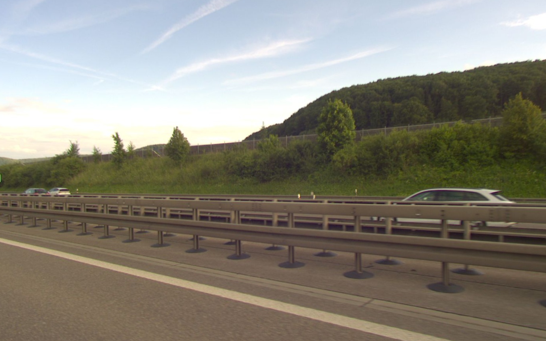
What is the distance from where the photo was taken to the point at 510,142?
3496 cm

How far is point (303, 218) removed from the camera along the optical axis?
9.01m

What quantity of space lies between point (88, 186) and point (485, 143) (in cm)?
5647

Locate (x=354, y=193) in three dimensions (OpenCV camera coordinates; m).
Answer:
(7.87, 2.19, 38.82)

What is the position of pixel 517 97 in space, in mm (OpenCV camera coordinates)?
(20834, -6043, 35064)

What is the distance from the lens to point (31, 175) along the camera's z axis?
76895 millimetres

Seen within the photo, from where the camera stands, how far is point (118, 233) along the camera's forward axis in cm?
1212

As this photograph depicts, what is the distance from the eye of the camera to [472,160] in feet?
116

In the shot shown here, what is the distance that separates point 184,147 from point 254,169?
14854 mm

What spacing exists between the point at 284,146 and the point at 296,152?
11.3 ft

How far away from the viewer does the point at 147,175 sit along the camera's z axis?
58.1 meters

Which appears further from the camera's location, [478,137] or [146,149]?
[146,149]

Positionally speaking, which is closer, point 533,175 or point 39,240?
point 39,240

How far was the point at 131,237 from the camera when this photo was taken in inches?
449

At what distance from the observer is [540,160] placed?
113ft

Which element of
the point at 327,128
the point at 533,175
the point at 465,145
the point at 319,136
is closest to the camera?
the point at 533,175

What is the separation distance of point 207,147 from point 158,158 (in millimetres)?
8969

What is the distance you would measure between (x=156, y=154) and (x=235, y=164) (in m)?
21.3

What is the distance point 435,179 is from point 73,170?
6118 cm

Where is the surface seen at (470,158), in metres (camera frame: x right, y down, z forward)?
(17.36, -1.03, 35.91)

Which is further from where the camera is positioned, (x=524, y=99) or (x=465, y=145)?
(x=465, y=145)

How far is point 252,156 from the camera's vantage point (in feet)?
166

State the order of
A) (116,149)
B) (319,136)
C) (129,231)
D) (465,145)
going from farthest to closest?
(116,149) > (319,136) > (465,145) > (129,231)
